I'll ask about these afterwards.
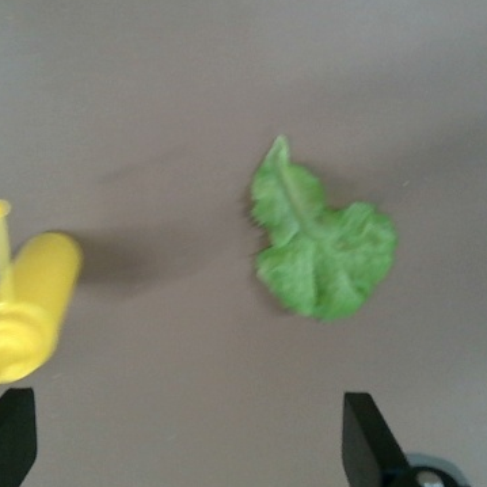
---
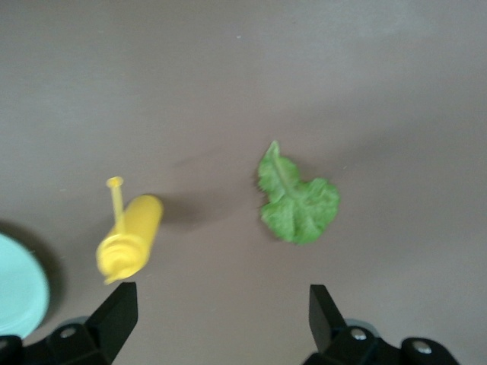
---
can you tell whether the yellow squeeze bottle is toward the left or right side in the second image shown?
Left

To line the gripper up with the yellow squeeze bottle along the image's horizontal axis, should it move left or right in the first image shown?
Left

